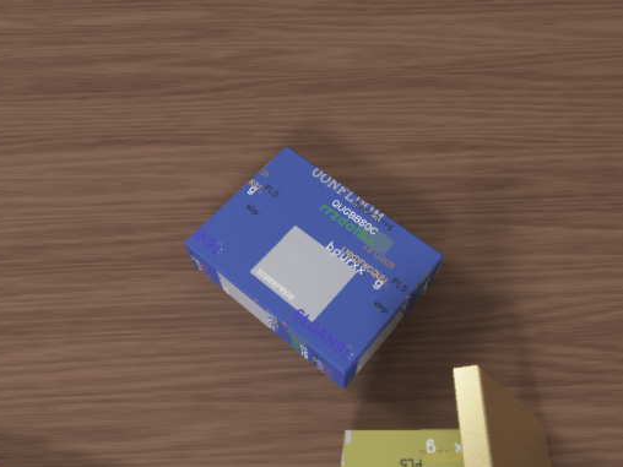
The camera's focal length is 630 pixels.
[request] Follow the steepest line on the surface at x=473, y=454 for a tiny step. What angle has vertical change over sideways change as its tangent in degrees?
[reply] About 28°.
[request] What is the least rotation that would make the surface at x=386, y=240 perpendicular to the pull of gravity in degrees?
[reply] About 0°.
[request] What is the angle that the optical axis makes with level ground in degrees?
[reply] About 62°.
